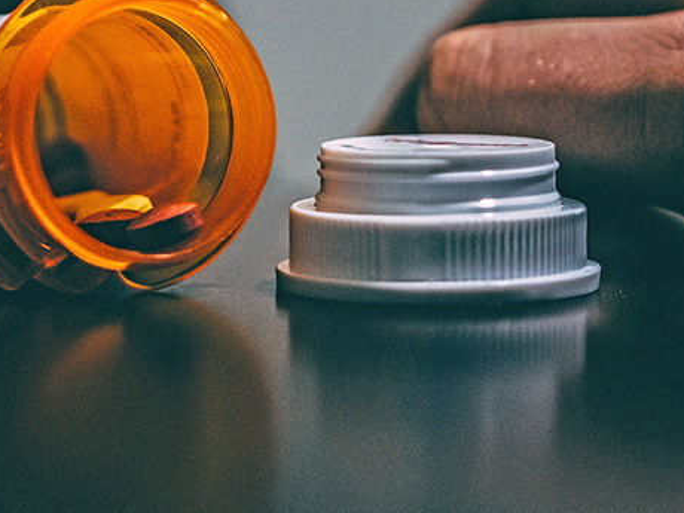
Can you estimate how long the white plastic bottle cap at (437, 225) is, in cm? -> close to 3.6 centimeters
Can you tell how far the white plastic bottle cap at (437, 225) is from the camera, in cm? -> Looks like 17.5 centimeters.
